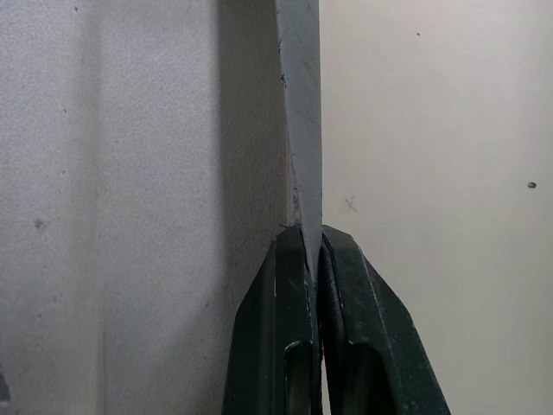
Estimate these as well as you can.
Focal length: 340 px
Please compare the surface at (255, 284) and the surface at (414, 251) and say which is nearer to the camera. the surface at (255, 284)
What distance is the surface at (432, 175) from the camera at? around 11.0 cm
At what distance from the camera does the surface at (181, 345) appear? around 10.0 cm
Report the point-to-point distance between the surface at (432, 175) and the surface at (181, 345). around 9.4 cm
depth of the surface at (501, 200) around 11.1 cm
